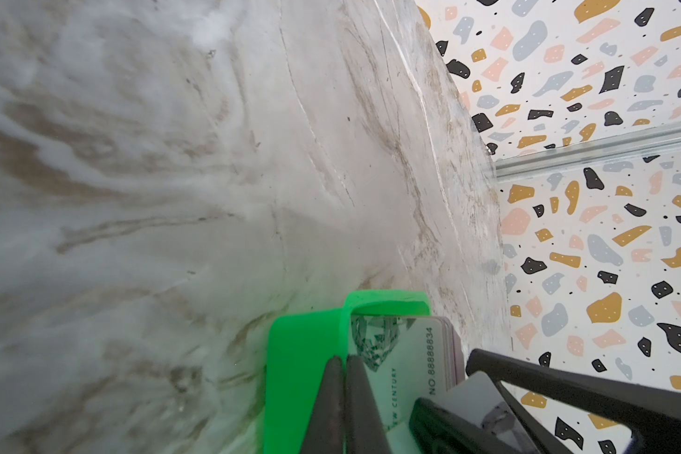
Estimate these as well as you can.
How far is the fingertip position from the green tray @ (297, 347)?
2.7 cm
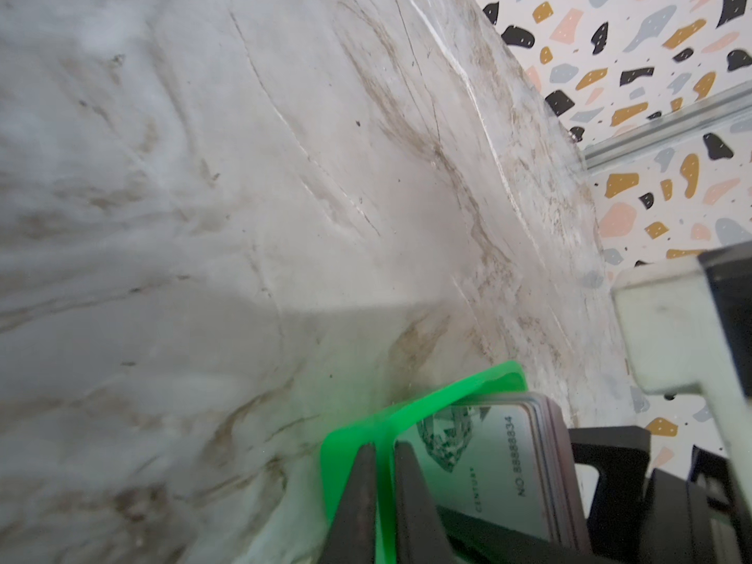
How far is the fingertip position from the bright green tray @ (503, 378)?
8.1 cm
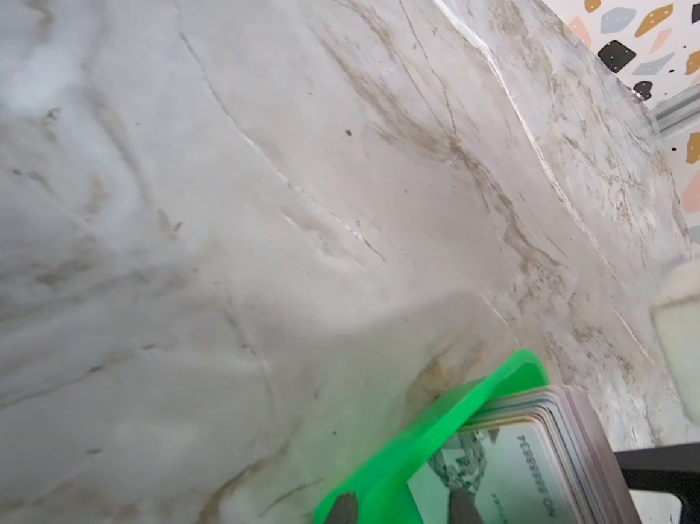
How far is the fingertip position from the white VIP card?
3.7 cm
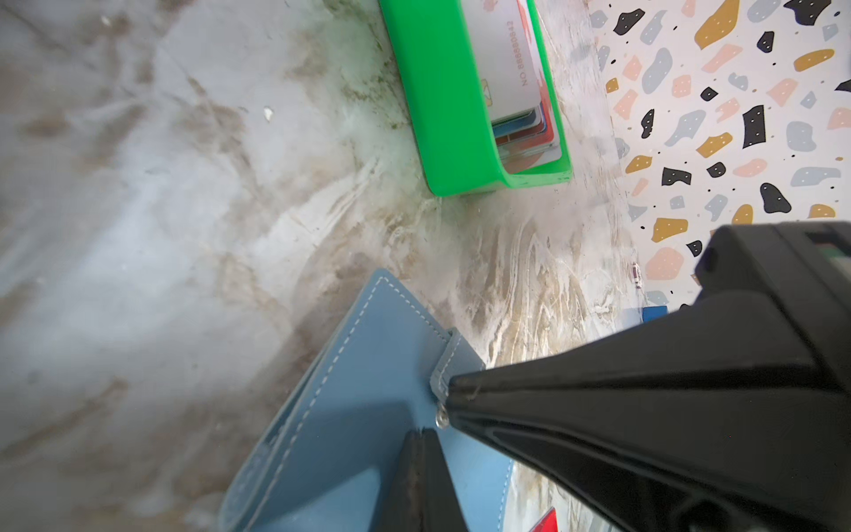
How far is the fingertip position from the bright green tray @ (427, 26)?
14.3 cm
